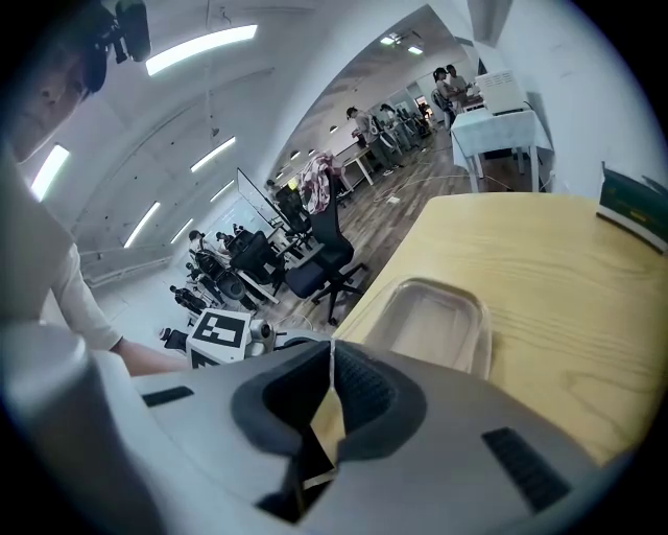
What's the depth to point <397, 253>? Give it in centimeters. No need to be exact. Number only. 35
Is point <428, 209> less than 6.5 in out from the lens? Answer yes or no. No.
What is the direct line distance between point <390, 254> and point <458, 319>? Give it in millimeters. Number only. 1355
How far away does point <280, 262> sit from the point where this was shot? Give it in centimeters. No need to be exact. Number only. 201
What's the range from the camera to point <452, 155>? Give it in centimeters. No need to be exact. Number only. 204
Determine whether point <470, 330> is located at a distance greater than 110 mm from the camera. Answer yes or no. Yes.
